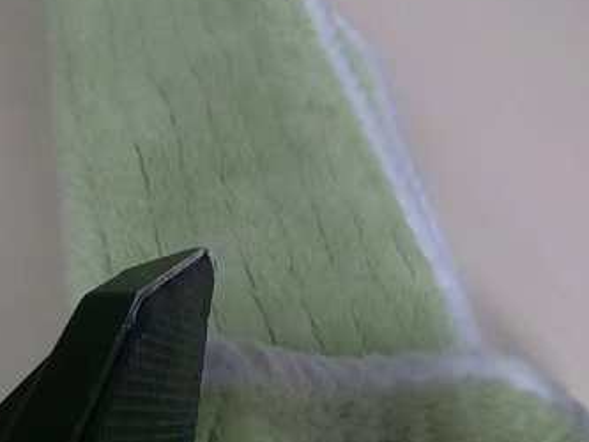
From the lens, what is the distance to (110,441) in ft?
0.21

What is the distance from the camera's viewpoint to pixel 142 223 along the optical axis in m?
0.17

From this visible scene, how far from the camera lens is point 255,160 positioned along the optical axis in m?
0.20

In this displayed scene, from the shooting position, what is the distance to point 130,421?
0.07 meters

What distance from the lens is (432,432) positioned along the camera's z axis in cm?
12.9

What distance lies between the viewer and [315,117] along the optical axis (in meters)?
0.23

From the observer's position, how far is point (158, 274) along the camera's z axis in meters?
0.09

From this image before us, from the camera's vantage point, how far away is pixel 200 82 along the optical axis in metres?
0.22

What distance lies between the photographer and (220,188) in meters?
0.19

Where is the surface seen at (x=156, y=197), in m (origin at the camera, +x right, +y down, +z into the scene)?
(-0.035, -0.006, 0.182)

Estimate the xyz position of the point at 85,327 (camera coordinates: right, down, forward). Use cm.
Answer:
(-2.1, 1.1, 7.4)

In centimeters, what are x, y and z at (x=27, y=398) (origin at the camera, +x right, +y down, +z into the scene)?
(-2.4, 1.6, 6.6)

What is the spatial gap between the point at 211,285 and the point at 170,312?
0.02 meters
